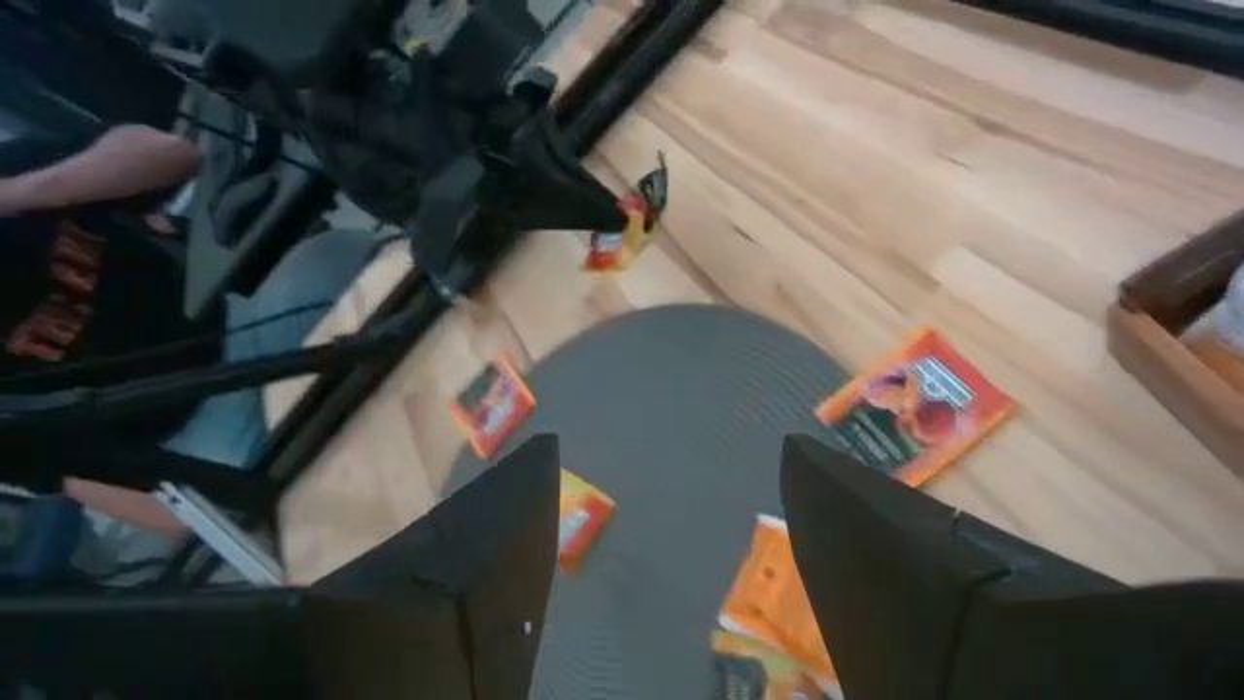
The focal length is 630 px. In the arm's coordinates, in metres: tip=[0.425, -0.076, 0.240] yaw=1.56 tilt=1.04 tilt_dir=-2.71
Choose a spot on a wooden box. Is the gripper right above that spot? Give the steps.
Wooden box: at (1176, 288)
Where the gripper would land: (963, 623)
Error right in the image ≈ 0.113 m
Error up in the image ≈ 0.105 m
Image right, in the arm's axes = (cos(yaw), sin(yaw)) = (cos(1.56), sin(1.56)) = (0.011, 1.000)
Image up, in the arm's axes = (-sin(yaw), cos(yaw)) = (-1.000, 0.011)
Move = error right · image right + error up · image up = 0.113 · (0.011, 1.000) + 0.105 · (-1.000, 0.011) = (-0.104, 0.114) m
New position = tip + move = (0.425, -0.076) + (-0.104, 0.114) = (0.321, 0.038) m
Distance to move = √((-0.104)² + 0.114²) = 0.154 m
Lined up (within 0.02 m)? 0.154 ≥ 0.02, so no
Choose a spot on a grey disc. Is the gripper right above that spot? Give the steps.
Grey disc: at (675, 391)
Where the gripper would land: (963, 623)
Error right in the image ≈ -0.136 m
Error up in the image ≈ 0.153 m
Image right, in the arm's axes = (cos(yaw), sin(yaw)) = (cos(1.56), sin(1.56)) = (0.011, 1.000)
Image up, in the arm's axes = (-sin(yaw), cos(yaw)) = (-1.000, 0.011)
Move = error right · image right + error up · image up = -0.136 · (0.011, 1.000) + 0.153 · (-1.000, 0.011) = (-0.154, -0.134) m
New position = tip + move = (0.425, -0.076) + (-0.154, -0.134) = (0.271, -0.210) m
Distance to move = √((-0.154)² + (-0.134)²) = 0.204 m
Lined up (within 0.02 m)? 0.204 ≥ 0.02, so no
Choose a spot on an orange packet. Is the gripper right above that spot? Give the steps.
Orange packet: at (918, 407)
Where the gripper would land: (963, 623)
Error right in the image ≈ 0.006 m (measured parallel to the ground, though from here the point appears left of the landing spot)
Error up in the image ≈ 0.102 m
Image right, in the arm's axes = (cos(yaw), sin(yaw)) = (cos(1.56), sin(1.56)) = (0.011, 1.000)
Image up, in the arm's axes = (-sin(yaw), cos(yaw)) = (-1.000, 0.011)
Move = error right · image right + error up · image up = 0.006 · (0.011, 1.000) + 0.102 · (-1.000, 0.011) = (-0.102, 0.007) m
New position = tip + move = (0.425, -0.076) + (-0.102, 0.007) = (0.323, -0.069) m
Distance to move = √((-0.102)² + 0.007²) = 0.102 m
Lined up (within 0.02 m)? 0.102 ≥ 0.02, so no
